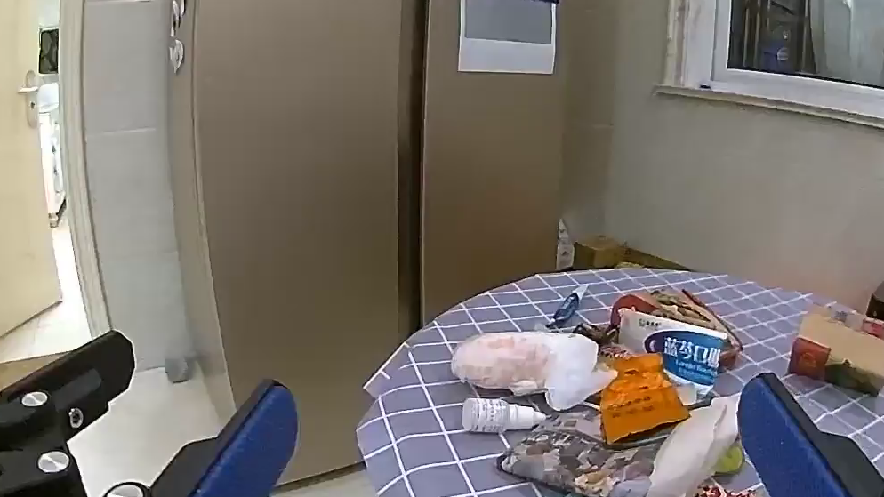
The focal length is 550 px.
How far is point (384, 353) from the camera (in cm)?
119.7
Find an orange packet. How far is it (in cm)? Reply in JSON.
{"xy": [639, 399], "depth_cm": 37.6}
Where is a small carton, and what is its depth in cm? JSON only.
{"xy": [842, 362], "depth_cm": 40.9}
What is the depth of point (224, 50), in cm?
82.1
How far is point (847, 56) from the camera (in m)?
1.277
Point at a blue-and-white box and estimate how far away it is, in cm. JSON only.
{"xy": [679, 350], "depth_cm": 43.5}
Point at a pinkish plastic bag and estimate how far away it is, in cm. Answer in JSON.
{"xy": [514, 362], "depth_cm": 40.6}
